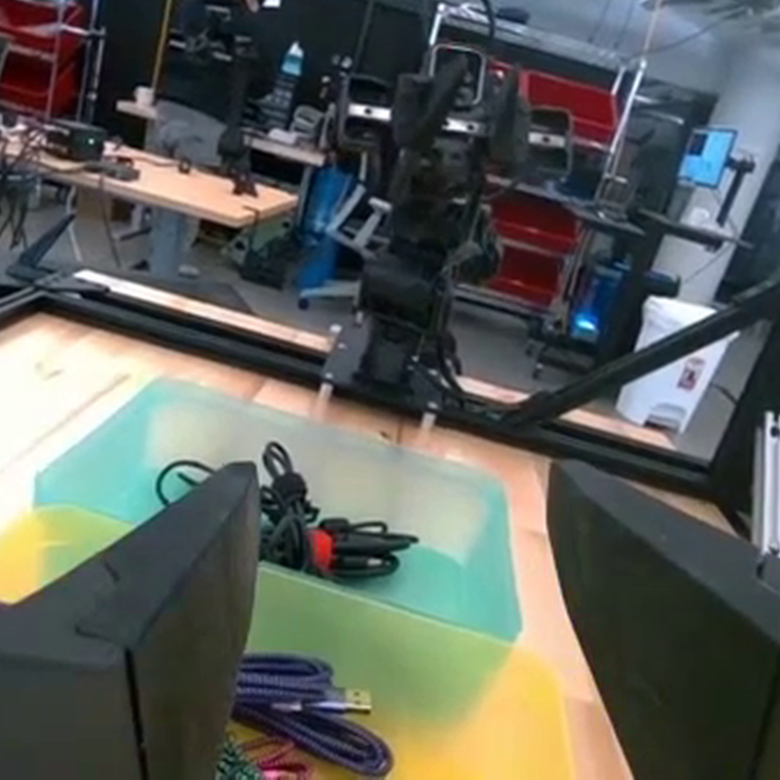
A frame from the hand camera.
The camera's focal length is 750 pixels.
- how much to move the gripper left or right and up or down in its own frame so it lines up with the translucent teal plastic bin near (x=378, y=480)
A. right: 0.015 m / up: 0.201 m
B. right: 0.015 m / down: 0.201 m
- B
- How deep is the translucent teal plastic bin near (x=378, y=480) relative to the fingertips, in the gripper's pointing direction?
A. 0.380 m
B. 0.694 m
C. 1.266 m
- A
